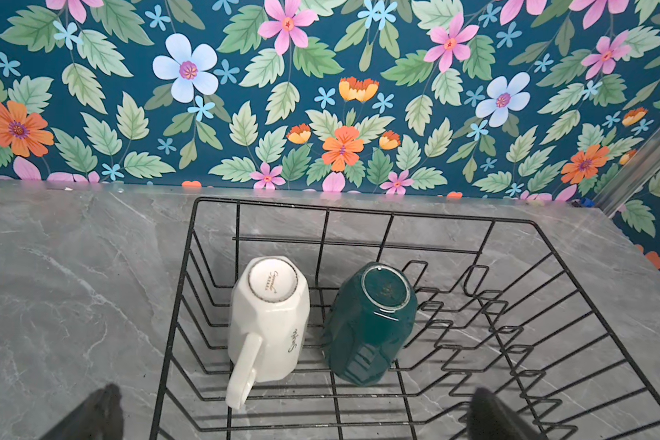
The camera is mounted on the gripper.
**Question:** Would choosing the green mug seen at (370, 320) be an error if the request was for whichever of the green mug seen at (370, 320) and the white mug seen at (269, 320) is further left in the image?
**Answer:** yes

**Question:** Seen by the camera, which item is not farther right, the green mug seen at (370, 320) or the white mug seen at (269, 320)?
**Answer:** the white mug

